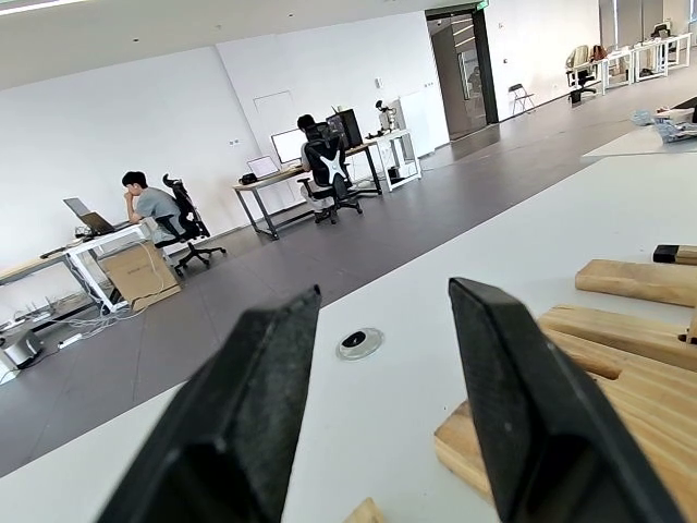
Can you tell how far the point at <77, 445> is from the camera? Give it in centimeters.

36.3 centimeters.

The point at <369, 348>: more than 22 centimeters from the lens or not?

Yes.

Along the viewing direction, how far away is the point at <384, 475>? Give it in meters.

0.228 meters.

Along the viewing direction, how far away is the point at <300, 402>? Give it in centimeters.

8.1 centimeters.

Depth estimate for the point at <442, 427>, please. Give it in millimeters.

215 millimeters.

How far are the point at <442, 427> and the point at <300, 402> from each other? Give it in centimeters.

16.4 centimeters.

